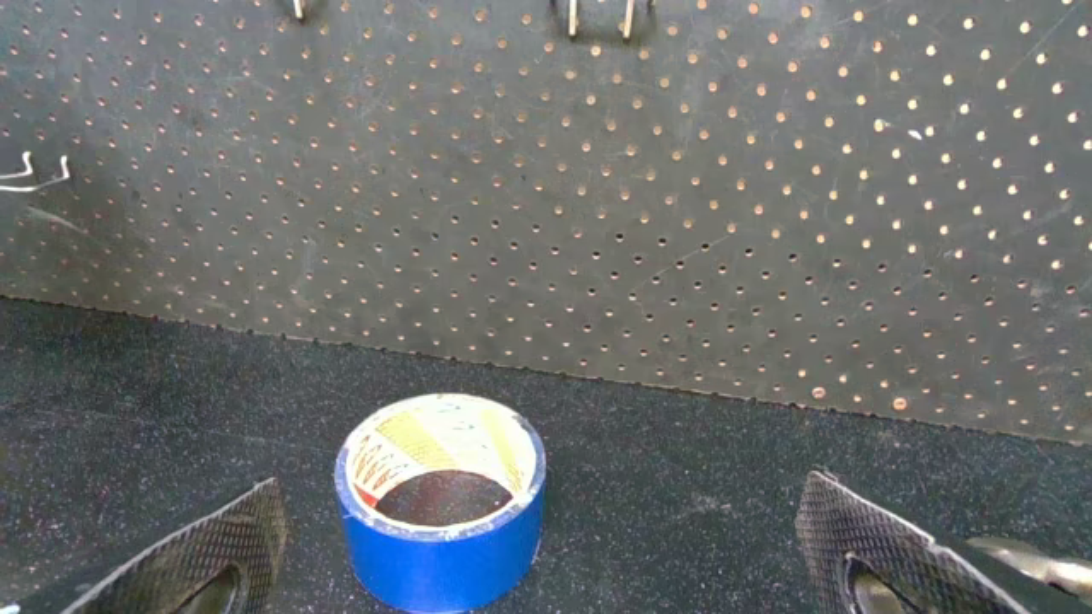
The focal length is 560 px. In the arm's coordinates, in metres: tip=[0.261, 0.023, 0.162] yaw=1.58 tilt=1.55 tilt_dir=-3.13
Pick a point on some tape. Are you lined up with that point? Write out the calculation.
Tape: at (444, 498)
Where the gripper would land if lowered vertically: below the image
Error right in the image ≈ -0.043 m
Error up in the image ≈ 0.124 m
Image right, in the arm's axes = (cos(yaw), sin(yaw)) = (cos(1.58), sin(1.58)) = (-0.009, 1.000)
Image up, in the arm's axes = (-sin(yaw), cos(yaw)) = (-1.000, -0.009)
Move = error right * image right + error up * image up = -0.043 * (-0.009, 1.000) + 0.124 * (-1.000, -0.009) = (-0.124, -0.044) m
Goal = tip + move = (0.261, 0.023) + (-0.124, -0.044) = (0.137, -0.021) m
Length of the move = sqrt((-0.124)^2 + (-0.044)^2) = 0.132 m
Lined up (within 0.02 m)? 0.132 >= 0.02, so no
